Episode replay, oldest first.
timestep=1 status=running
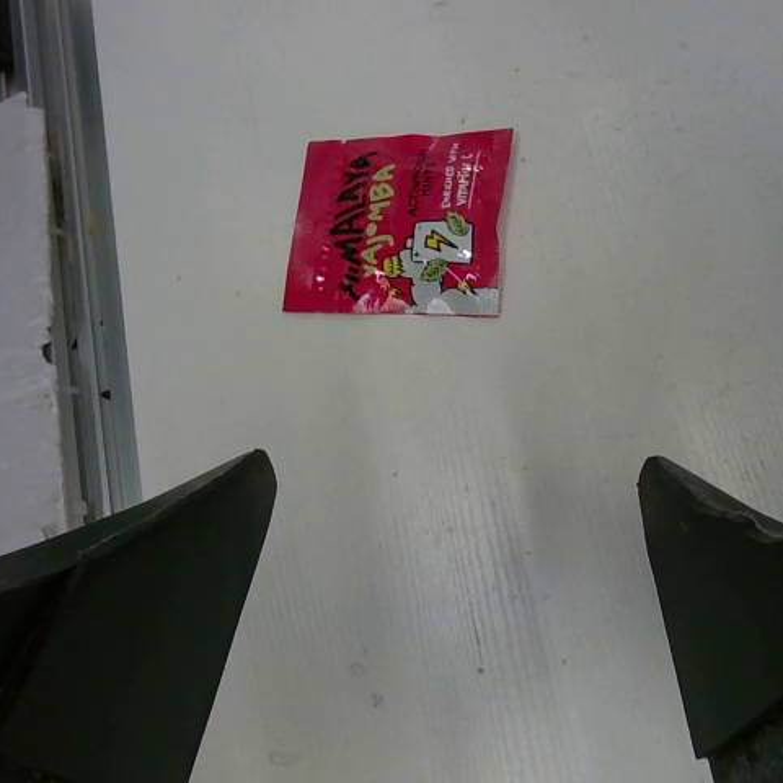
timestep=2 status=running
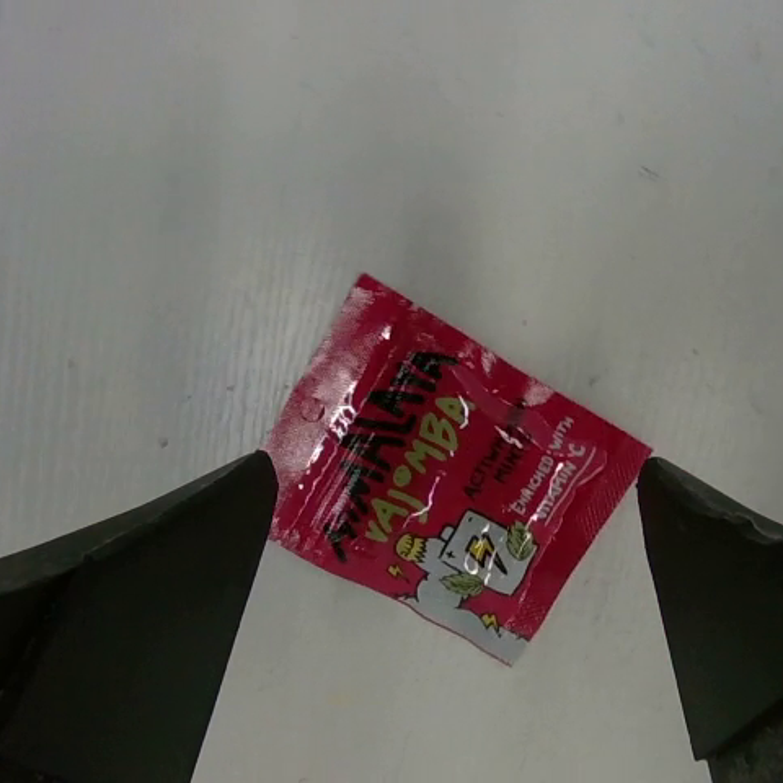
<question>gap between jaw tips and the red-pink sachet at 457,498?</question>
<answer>5.6cm</answer>
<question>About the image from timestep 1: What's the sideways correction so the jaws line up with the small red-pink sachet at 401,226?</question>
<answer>3.2cm to the left</answer>
